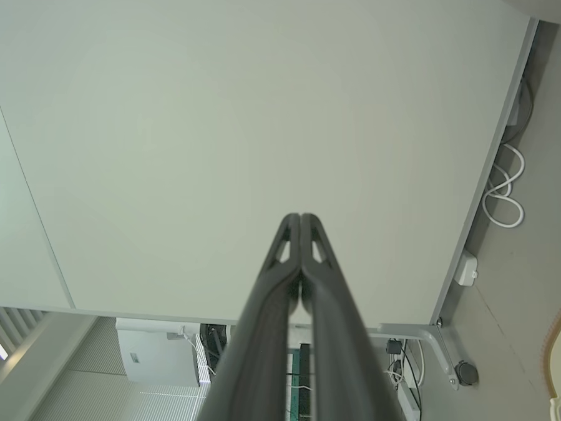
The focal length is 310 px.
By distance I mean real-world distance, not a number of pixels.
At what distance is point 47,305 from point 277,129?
97.9cm

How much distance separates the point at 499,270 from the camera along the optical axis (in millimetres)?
734

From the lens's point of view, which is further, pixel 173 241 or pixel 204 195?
pixel 173 241

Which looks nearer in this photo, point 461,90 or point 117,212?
point 461,90

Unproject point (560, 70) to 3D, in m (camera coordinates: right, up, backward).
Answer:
(0.574, 0.288, -0.558)

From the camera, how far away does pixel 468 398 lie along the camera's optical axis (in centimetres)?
84.4

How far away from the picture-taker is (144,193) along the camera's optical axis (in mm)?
807

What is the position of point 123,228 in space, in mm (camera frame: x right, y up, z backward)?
(-432, -49, -866)

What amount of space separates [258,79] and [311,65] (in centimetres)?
11.5

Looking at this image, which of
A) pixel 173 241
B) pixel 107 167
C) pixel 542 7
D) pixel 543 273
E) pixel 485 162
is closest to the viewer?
pixel 542 7

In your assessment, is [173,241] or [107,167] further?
[173,241]

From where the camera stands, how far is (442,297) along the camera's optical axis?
2.965ft

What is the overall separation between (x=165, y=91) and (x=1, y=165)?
506 mm

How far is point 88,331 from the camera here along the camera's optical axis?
9.635ft

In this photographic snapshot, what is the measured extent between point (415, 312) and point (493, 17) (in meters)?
0.812

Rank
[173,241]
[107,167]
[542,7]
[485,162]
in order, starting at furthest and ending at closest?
[173,241] → [107,167] → [485,162] → [542,7]

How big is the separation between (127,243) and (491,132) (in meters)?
0.986

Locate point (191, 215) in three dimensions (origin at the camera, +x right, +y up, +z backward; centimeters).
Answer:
(-23.7, -1.4, -82.8)

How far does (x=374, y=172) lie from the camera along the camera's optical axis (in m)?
0.725

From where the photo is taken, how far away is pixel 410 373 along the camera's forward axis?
4.146 feet

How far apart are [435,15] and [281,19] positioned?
0.999ft

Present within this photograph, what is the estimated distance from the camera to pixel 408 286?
0.894 meters

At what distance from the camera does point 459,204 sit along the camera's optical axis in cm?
75.1
